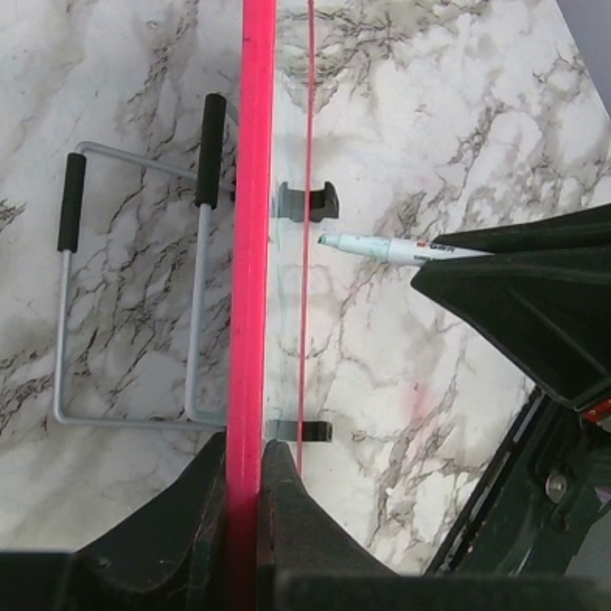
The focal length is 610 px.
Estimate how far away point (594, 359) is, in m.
0.22
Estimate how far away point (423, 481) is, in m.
0.47
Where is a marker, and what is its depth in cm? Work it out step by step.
Position in the image: (386, 249)
Endpoints: (320, 244), (459, 257)
Size in pixels = √((459 - 320)² + (257 - 244)²) = 140 px
True size ≈ 5.7 cm
Distance from the camera = focal length × true size / size in pixels = 610 × 5.7 / 140 = 24.8 cm
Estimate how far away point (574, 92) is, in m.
0.60
